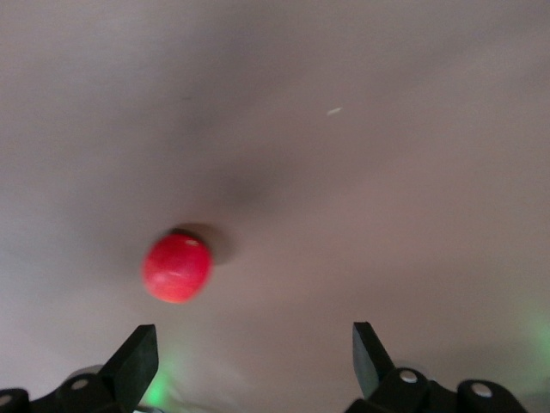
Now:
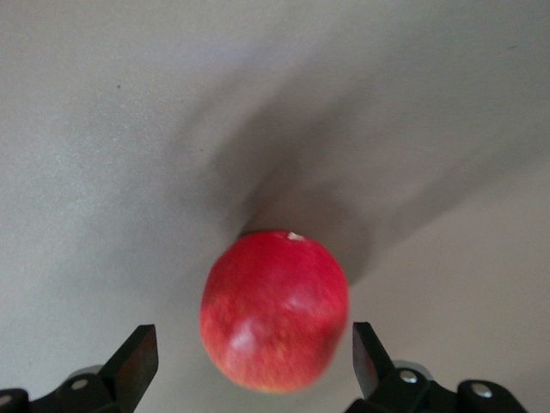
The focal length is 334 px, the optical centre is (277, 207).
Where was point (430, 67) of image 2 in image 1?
[263, 195]
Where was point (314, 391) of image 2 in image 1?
[203, 307]
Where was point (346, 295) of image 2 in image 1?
[209, 273]
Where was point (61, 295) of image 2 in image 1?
[81, 233]
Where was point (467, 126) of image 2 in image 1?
[280, 219]
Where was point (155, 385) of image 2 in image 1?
[120, 284]
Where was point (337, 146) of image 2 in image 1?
[222, 211]
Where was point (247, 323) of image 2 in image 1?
[163, 276]
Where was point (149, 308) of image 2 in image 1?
[125, 249]
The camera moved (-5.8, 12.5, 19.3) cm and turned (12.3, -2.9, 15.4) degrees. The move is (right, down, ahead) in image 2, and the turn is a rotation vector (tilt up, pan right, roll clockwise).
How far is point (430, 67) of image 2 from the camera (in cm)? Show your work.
Match in image 1: (263, 195)
Lens distortion: small
Without the rotation = (263, 195) rotated by (-12.3, 2.9, -15.4) degrees = (287, 268)
Parallax in y = 268 − 67 = 201 px
Pixels from centre = 268 − 207 = 61 px
Depth = (focal length × move down − pixels from centre × move ahead) / parallax = (334 × 12.5 − 61 × 19.3) / 201 = (4175 − 1177.3) / 201 = 2997.7 / 201 = 14.9 cm
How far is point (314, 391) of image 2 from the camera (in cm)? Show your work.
Match in image 1: (203, 307)
Lens distortion: small
Without the rotation = (203, 307) rotated by (-12.3, 2.9, -15.4) degrees = (256, 406)
Parallax in x = 256 − 314 = -58 px
Pixels from centre = 256 − 277 = -21 px
Depth = (focal length × move right − pixels from centre × move ahead) / parallax = (334 × (-5.8) − (-21) × 19.3) / (-58) = (-1937.2 − (-405.3)) / (-58) = -1531.9 / (-58) = 26.4 cm
